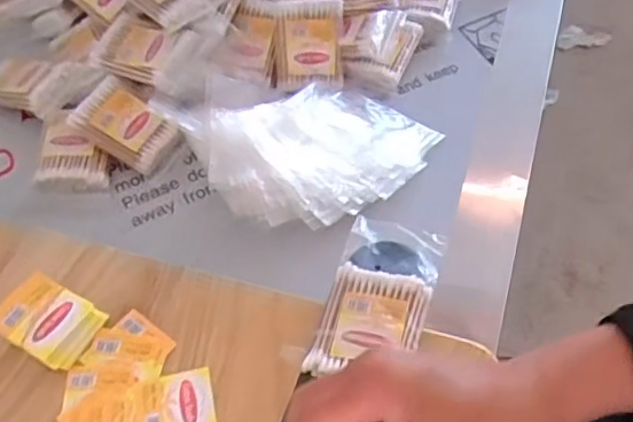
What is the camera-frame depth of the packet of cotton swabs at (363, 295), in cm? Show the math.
Edges: (388, 222), (334, 372)
Real span parallel to the image plane ≈ 9.8 cm
Apparent span = √((388 − 334)² + (372 − 222)²) = 159 px
Focal length ≈ 640 px
Distance = focal length × real span / apparent span = 640 × 9.8 / 159 = 39.4 cm
